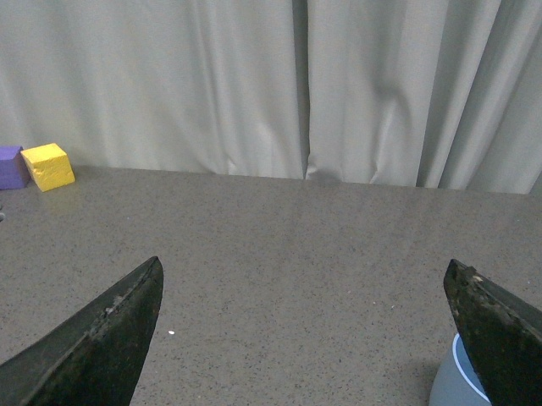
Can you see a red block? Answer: No.
